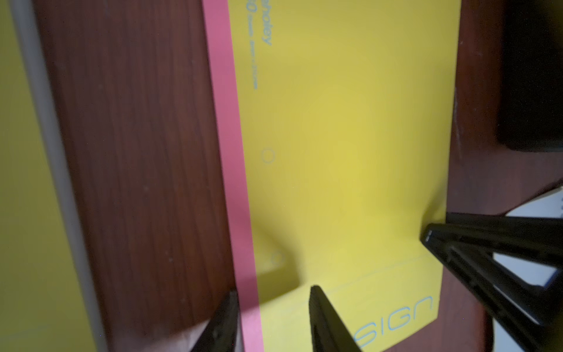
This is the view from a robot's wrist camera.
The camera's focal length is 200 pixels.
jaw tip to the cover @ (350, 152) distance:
8 centimeters
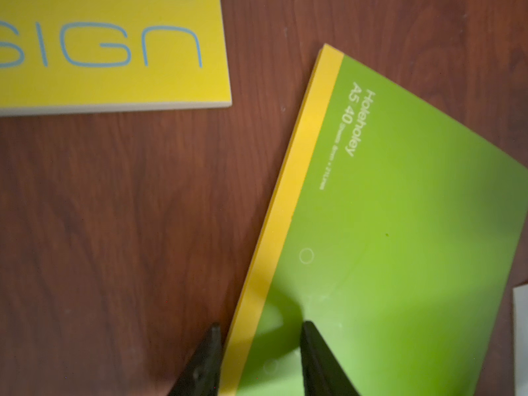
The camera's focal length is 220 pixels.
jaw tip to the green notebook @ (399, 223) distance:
8 centimeters
